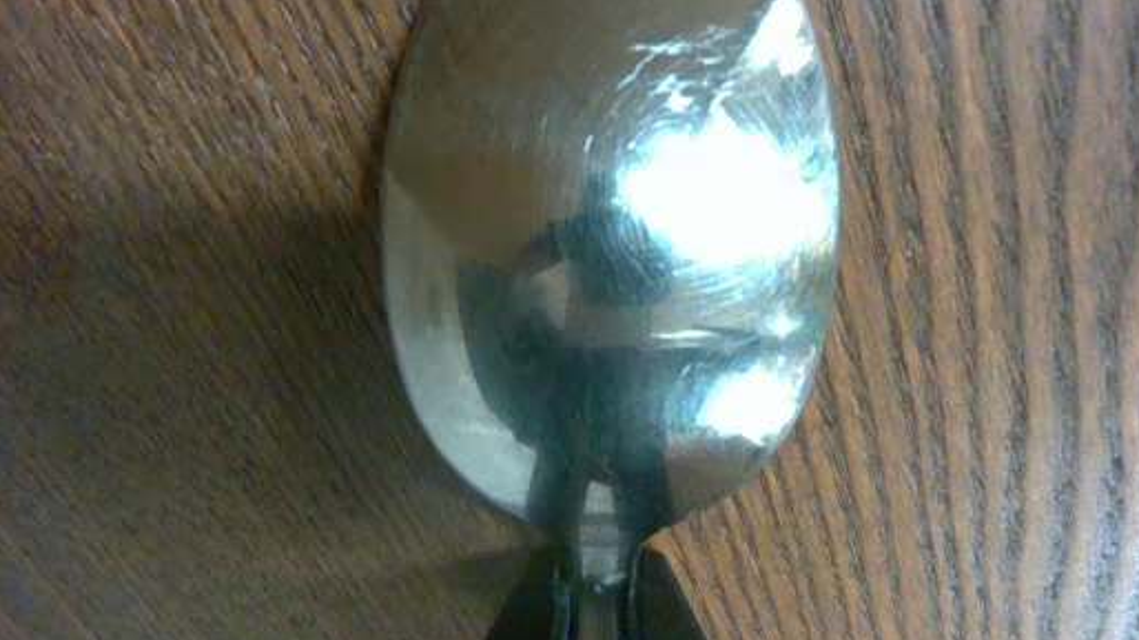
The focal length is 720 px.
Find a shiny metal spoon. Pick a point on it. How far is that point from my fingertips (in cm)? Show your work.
Where the fingertips would meet: pixel (592, 582), depth ≈ 9.5 cm
Shiny metal spoon: pixel (612, 153), depth ≈ 7.0 cm
Forward = object depth - fingertip depth = 7.0 - 9.5 = -2.5 cm
Right of the fingertips ≈ 0.2 cm
Down from the fingertips ≈ -5.1 cm
Distance = sqrt(forward^2 + right^2 + down^2) = sqrt((-2.5)^2 + 0.2^2 + (-5.1)^2) = 5.7 cm
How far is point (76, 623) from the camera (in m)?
0.10
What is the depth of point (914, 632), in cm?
9.8
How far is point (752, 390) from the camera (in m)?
0.08
